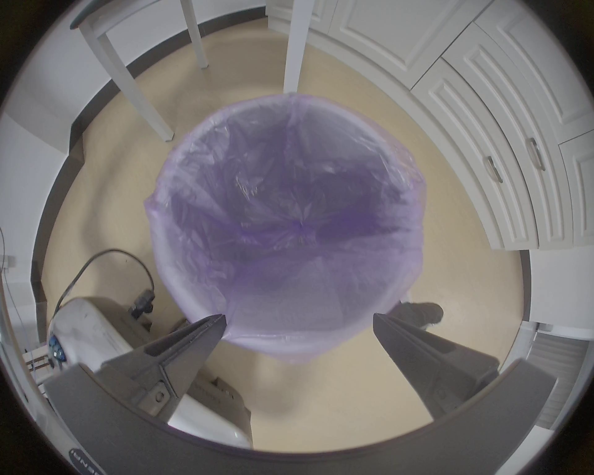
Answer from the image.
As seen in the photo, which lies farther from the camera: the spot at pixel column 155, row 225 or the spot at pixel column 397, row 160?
the spot at pixel column 397, row 160

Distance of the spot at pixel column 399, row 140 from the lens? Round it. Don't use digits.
forty-three centimetres

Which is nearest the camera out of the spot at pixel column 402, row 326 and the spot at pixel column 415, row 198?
the spot at pixel column 402, row 326

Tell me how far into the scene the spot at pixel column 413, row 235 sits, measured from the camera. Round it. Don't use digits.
twelve centimetres

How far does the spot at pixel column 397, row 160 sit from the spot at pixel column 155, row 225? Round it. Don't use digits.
twenty-one centimetres

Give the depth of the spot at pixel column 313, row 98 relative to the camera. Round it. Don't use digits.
twelve centimetres

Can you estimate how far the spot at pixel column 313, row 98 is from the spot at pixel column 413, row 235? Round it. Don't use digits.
fifteen centimetres

